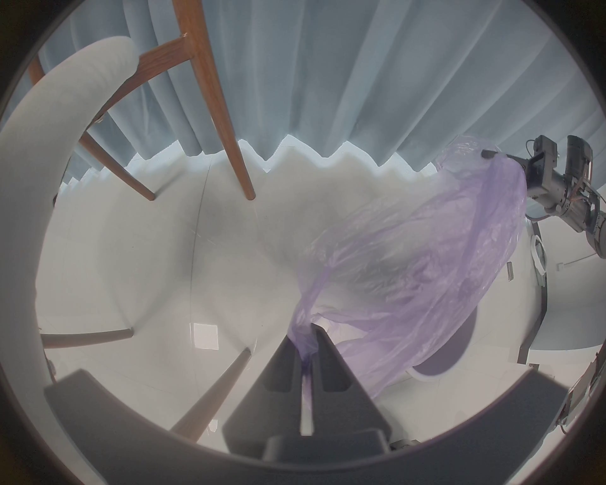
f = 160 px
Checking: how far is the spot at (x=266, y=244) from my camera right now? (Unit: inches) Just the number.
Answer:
16.7
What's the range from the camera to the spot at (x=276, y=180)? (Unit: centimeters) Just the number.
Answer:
47.2
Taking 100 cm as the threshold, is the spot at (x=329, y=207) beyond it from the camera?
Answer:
no
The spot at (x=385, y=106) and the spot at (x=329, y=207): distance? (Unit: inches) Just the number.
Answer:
13.4
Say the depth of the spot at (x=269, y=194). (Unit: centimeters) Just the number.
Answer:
45.8
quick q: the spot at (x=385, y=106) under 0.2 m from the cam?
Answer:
no
